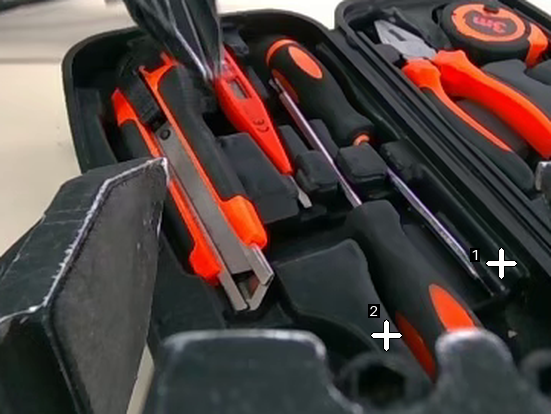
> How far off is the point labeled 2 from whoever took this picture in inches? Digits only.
7.8
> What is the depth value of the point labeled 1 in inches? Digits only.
9.0
